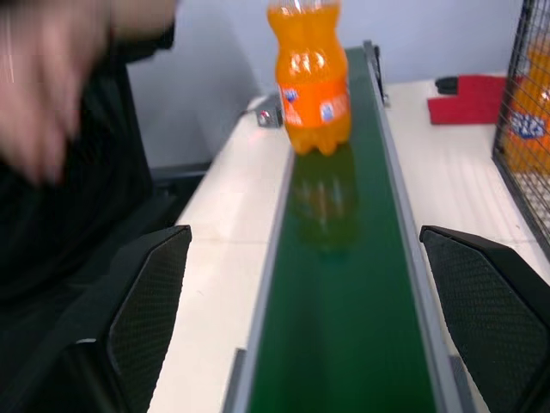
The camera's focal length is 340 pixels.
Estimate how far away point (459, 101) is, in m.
0.476
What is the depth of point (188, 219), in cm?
41.2
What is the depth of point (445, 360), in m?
0.144
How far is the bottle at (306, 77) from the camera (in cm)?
29.1
